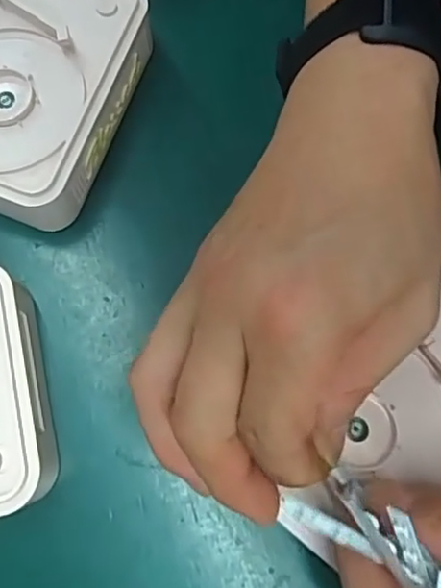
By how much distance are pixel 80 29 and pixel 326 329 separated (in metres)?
0.189

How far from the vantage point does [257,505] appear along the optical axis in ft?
0.739

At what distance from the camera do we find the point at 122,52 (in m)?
0.273

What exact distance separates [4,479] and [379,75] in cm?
20.0

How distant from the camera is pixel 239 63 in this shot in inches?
13.30

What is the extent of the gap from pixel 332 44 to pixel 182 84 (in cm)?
12.8

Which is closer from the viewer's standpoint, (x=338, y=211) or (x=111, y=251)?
(x=338, y=211)

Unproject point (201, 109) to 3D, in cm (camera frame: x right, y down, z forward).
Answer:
(-1.1, -10.7, 33.2)

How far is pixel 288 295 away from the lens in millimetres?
177

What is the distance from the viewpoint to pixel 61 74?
265 mm

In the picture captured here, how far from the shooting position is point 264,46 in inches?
13.42

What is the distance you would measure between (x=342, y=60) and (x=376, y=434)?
0.141 metres

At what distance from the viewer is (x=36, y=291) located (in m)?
0.290

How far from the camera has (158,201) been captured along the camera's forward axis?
0.314 metres

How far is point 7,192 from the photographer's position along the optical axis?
10.02 inches

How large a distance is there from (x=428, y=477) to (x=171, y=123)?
0.205 metres

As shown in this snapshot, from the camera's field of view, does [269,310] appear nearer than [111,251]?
Yes

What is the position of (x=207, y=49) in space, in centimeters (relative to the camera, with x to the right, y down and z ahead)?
(-0.7, -14.2, 33.0)

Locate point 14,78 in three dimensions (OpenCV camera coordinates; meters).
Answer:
(-0.097, -0.101, 0.262)

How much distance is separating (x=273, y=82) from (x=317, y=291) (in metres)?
0.210
